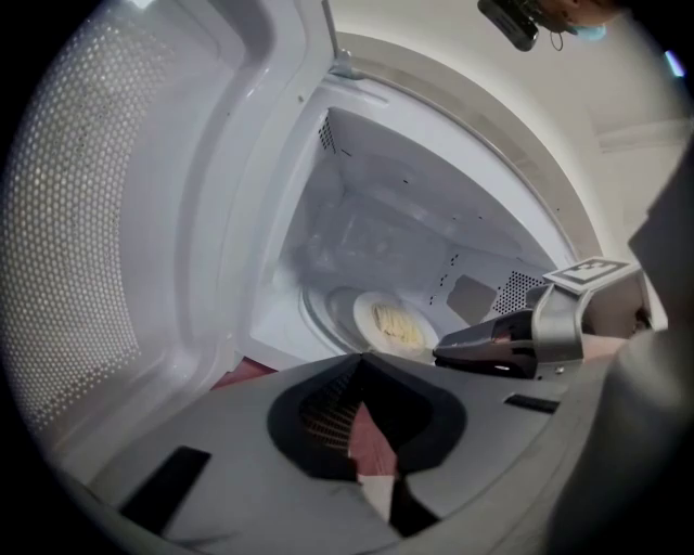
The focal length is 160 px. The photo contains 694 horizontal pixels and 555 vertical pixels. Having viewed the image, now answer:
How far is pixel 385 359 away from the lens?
0.090 metres

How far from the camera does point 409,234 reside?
1.112 ft

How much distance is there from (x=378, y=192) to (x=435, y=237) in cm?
16.5

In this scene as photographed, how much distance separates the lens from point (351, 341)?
6.08 inches

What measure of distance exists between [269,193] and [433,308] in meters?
0.359

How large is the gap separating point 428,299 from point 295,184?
35.9 centimetres

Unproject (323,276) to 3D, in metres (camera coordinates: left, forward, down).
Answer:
(0.055, 0.276, 0.007)

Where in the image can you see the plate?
(396, 324)

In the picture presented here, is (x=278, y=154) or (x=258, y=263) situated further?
(x=258, y=263)

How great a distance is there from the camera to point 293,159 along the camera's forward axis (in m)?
0.080

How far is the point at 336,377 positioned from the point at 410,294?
334mm

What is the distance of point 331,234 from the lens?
1.094 ft

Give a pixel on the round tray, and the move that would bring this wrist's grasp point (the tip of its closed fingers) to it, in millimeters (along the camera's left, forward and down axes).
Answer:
[326,315], offset (40, 65, -6)

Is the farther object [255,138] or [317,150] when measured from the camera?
[317,150]

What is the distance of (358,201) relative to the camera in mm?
317

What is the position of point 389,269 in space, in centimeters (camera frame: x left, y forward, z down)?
(-7.6, 36.2, -0.8)

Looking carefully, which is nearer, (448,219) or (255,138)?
(255,138)

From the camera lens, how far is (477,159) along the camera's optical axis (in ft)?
0.270

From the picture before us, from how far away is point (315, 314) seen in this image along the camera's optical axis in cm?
16.7
